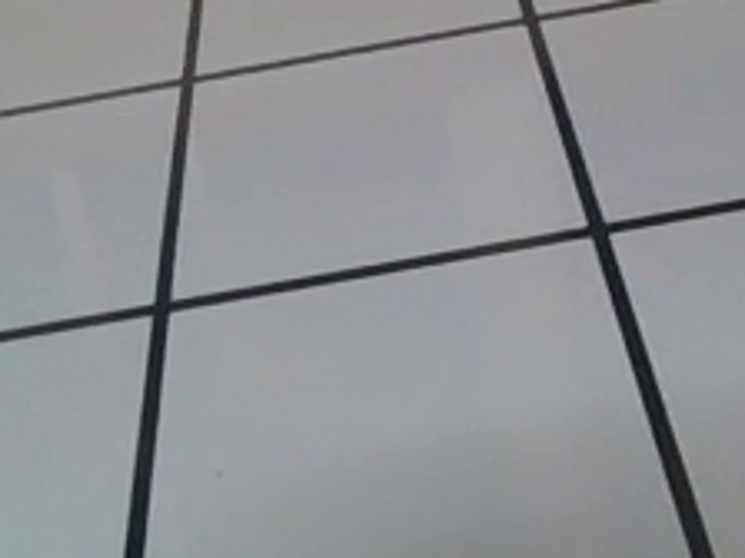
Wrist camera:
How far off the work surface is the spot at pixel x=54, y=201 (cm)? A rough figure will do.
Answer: 0 cm.
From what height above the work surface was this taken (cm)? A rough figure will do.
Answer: 19 cm.
